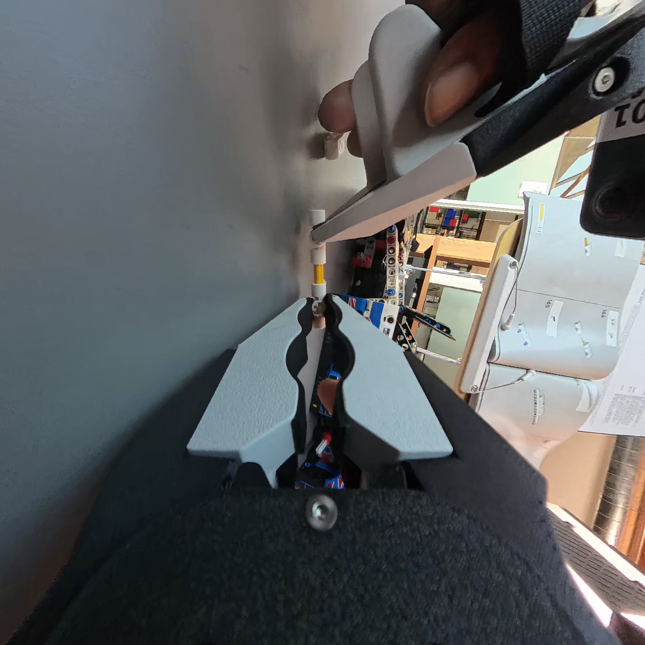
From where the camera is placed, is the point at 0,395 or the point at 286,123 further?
the point at 286,123

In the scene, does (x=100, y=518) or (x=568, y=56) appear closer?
(x=100, y=518)

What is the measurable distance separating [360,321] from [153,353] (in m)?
0.072

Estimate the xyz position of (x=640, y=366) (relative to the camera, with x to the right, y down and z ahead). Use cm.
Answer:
(53.3, 7.4, 45.4)

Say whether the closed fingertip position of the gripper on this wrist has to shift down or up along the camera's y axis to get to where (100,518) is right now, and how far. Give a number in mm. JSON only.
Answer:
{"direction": "down", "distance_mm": 52}

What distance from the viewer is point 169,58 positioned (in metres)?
0.061

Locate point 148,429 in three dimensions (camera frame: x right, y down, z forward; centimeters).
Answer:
(-4.4, 2.7, 6.8)

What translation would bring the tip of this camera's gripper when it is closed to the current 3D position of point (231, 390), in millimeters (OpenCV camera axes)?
(-27, 34, -73)

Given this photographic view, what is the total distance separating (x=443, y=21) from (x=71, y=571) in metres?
0.171

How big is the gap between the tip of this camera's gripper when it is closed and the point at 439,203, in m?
4.243

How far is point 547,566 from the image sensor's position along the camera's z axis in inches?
1.83

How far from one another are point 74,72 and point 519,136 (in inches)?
4.62

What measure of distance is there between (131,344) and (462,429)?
0.087 metres

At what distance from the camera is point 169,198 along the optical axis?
2.72 inches

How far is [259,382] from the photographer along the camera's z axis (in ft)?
0.267

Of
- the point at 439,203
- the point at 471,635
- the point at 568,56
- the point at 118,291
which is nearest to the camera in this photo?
the point at 471,635

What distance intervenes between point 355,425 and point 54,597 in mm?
60

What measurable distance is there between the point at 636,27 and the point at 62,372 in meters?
0.172

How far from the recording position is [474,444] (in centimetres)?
6.5

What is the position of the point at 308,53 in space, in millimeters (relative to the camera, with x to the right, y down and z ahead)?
(-6, -106, 107)

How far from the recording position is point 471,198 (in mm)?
3824

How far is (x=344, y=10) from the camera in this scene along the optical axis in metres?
0.124

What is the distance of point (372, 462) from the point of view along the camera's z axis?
70 mm

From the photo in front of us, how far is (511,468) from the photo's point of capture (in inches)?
2.37

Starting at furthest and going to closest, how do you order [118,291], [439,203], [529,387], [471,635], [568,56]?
1. [439,203]
2. [529,387]
3. [568,56]
4. [118,291]
5. [471,635]

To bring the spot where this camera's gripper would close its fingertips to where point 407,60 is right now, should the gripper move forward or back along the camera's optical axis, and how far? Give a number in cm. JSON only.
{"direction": "back", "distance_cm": 6.2}

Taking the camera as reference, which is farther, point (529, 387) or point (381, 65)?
point (529, 387)
